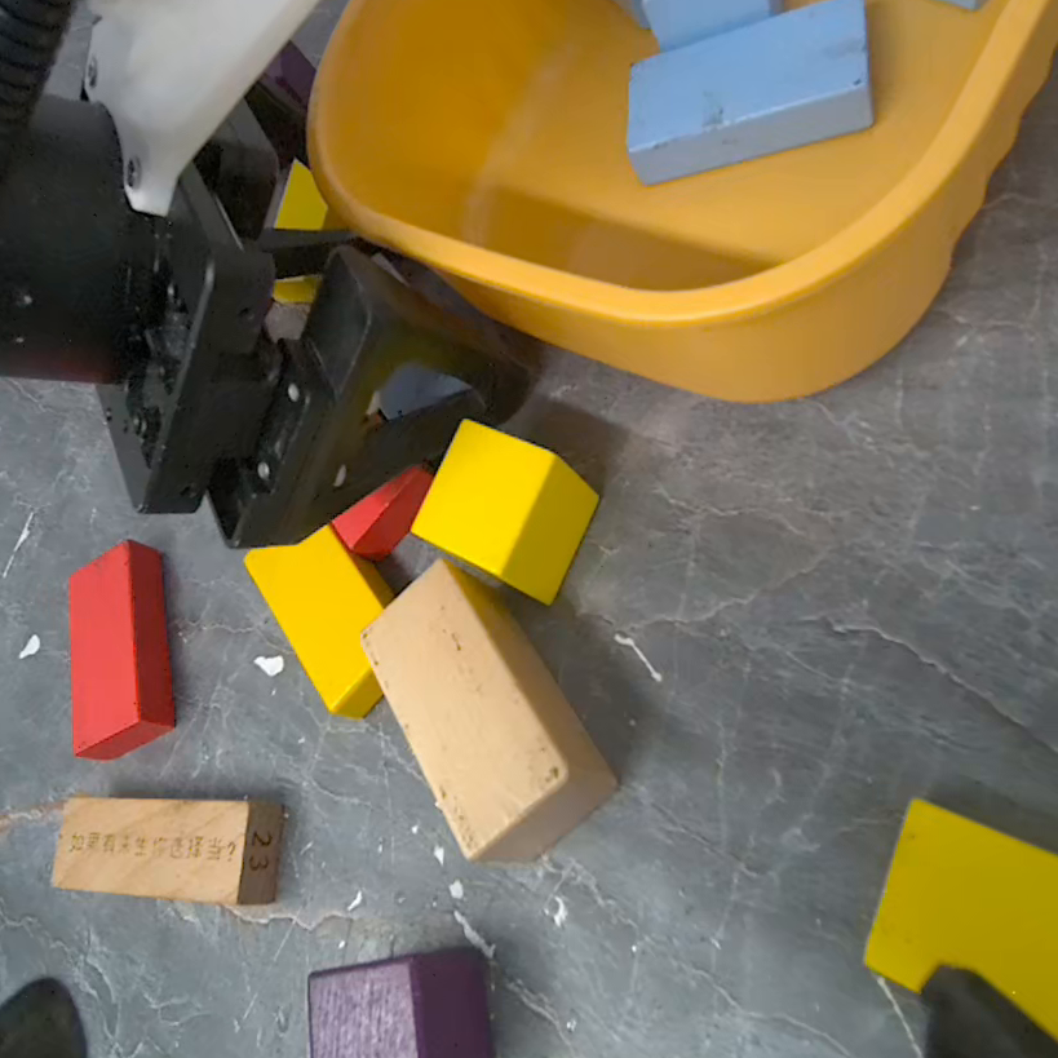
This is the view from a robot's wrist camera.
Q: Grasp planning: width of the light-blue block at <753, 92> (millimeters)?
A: around 32 mm
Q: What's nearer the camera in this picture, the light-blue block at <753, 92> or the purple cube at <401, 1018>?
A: the purple cube
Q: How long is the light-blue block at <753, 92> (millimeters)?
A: around 60 mm
